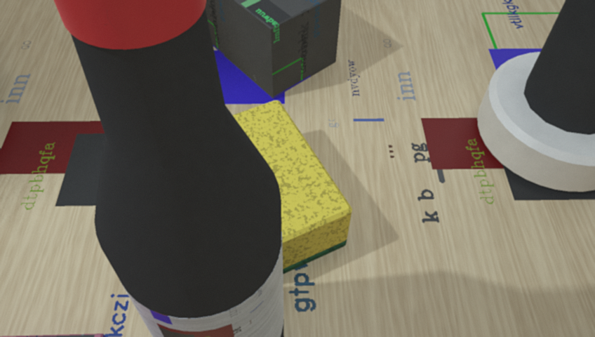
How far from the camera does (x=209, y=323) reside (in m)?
0.176

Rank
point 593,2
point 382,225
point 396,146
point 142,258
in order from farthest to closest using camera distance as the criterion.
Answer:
point 396,146 → point 382,225 → point 593,2 → point 142,258

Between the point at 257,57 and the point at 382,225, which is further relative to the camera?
the point at 257,57

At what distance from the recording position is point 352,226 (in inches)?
12.88

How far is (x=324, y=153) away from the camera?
36.2 cm

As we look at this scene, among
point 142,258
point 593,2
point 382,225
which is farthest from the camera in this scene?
point 382,225

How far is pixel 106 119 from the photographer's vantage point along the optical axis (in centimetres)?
12.3

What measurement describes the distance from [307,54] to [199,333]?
0.825 feet

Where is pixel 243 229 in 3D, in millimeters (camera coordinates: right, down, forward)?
(-16, 18, 152)

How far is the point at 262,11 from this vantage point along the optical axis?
352 mm

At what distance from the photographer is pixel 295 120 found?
1.249ft

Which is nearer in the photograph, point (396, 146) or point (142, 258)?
point (142, 258)

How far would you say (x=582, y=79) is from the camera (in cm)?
30.2

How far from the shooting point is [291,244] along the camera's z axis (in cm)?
28.3

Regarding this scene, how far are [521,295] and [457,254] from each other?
0.135 feet

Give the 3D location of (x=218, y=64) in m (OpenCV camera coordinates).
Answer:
(-0.062, -0.082, 0.415)

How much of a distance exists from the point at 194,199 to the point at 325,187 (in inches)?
6.44

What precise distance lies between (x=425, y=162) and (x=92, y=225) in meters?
0.220

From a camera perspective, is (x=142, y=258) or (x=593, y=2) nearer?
(x=142, y=258)

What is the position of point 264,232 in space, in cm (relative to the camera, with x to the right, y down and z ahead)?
(-1.0, 1.9, 16.1)

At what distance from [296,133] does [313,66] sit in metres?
0.100

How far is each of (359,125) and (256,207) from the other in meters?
0.235

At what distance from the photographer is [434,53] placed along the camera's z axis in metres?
0.427
